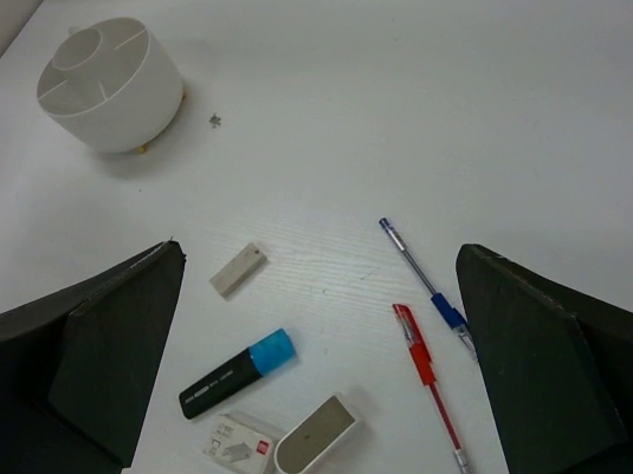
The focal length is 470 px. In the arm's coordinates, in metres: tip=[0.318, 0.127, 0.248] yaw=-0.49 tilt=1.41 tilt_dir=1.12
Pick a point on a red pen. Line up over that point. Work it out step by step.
Red pen: at (417, 344)
Where the gripper would land: (410, 380)
Gap right in the image ≈ 0.008 m
Gap up in the image ≈ 0.025 m
Image right, in the arm's axes = (cos(yaw), sin(yaw)) = (cos(-0.49), sin(-0.49)) = (0.882, -0.471)
Image up, in the arm's axes = (-sin(yaw), cos(yaw)) = (0.471, 0.882)
Move = gap right × image right + gap up × image up = 0.008 × (0.882, -0.471) + 0.025 × (0.471, 0.882) = (0.019, 0.018) m
New position = tip + move = (0.318, 0.127) + (0.019, 0.018) = (0.337, 0.145) m
Distance to move = √(0.019² + 0.018²) = 0.026 m
Lined up before moving (within 0.02 m)? 0.026 ≥ 0.02, so no
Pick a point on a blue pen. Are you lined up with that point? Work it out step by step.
Blue pen: at (451, 315)
Where the gripper would land: (410, 380)
Gap right in the image ≈ 0.037 m
Gap up in the image ≈ 0.046 m
Image right, in the arm's axes = (cos(yaw), sin(yaw)) = (cos(-0.49), sin(-0.49)) = (0.882, -0.471)
Image up, in the arm's axes = (-sin(yaw), cos(yaw)) = (0.471, 0.882)
Move = gap right × image right + gap up × image up = 0.037 × (0.882, -0.471) + 0.046 × (0.471, 0.882) = (0.054, 0.023) m
New position = tip + move = (0.318, 0.127) + (0.054, 0.023) = (0.372, 0.150) m
Distance to move = √(0.054² + 0.023²) = 0.059 m
Lined up (within 0.02 m)? 0.059 ≥ 0.02, so no
